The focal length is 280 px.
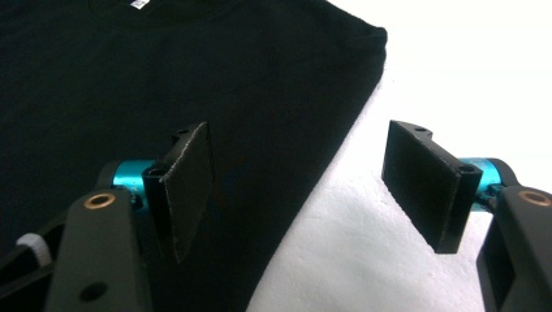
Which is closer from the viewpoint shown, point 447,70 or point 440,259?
point 440,259

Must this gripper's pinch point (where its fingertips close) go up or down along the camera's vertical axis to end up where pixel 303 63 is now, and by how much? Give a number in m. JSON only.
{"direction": "up", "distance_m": 0.061}

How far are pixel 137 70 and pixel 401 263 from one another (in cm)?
18.4

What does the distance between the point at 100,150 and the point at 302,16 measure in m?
0.15

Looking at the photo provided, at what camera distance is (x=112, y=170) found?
0.270 feet

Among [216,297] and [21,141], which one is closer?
[216,297]

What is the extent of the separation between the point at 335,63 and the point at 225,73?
6.5 centimetres

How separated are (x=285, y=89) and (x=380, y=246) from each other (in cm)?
9.4

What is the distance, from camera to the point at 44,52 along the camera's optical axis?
0.673 feet

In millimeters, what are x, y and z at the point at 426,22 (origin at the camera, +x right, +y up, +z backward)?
(103, 91, -191)

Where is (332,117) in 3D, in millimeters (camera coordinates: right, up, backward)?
(30, 20, -148)

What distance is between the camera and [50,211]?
127 millimetres

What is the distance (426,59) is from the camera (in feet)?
0.56

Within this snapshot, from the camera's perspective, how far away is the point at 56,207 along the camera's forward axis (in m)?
0.13

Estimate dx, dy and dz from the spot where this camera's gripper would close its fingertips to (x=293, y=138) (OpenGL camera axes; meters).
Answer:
(0.000, 0.015, -0.030)

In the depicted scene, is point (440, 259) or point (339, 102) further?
point (339, 102)

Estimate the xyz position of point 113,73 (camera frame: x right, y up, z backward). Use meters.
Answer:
(-0.106, 0.054, -0.184)

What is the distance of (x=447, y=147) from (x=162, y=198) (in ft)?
0.42

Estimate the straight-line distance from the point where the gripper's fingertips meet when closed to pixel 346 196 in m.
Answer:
0.03

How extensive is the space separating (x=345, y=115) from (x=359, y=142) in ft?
0.06

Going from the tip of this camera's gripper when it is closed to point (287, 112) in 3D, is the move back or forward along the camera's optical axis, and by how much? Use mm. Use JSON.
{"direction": "forward", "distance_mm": 39}

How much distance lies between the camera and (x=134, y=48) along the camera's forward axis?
19.6 centimetres

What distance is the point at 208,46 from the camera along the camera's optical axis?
0.618 ft

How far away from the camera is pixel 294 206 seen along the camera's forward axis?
127 millimetres

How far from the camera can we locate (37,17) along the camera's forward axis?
9.28 inches
